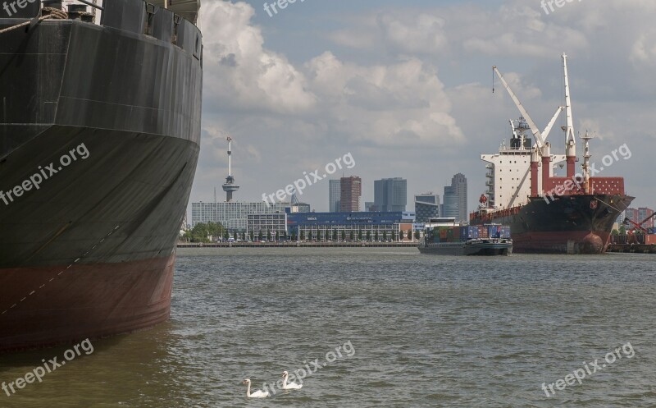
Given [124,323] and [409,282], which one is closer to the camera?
[124,323]

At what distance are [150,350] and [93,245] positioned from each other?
3.63 metres

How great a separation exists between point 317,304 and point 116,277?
15.9 m

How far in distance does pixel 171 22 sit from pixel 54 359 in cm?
714

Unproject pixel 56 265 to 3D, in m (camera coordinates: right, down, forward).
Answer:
(-5.09, 1.15, 15.30)

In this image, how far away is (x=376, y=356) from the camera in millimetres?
19109

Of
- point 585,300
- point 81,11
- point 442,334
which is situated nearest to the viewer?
point 81,11

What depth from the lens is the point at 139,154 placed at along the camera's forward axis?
15852mm

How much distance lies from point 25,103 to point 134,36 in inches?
105

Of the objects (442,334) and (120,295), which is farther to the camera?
(442,334)

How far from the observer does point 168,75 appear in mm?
16609

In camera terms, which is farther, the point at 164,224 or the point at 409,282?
the point at 409,282

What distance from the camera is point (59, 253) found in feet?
50.2

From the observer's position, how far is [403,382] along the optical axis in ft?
52.9

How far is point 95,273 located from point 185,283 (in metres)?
29.4

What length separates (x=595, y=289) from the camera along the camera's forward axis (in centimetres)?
4078

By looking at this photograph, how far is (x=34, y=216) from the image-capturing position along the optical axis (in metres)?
14.5

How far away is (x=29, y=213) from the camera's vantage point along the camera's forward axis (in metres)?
14.4

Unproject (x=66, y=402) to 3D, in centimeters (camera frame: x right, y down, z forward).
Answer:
(-440, 334, 1374)

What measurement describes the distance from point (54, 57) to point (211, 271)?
168ft

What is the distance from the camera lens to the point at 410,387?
620 inches

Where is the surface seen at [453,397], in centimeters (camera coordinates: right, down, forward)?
(229, 355, 1495)

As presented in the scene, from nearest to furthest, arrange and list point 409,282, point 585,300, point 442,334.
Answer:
point 442,334 < point 585,300 < point 409,282
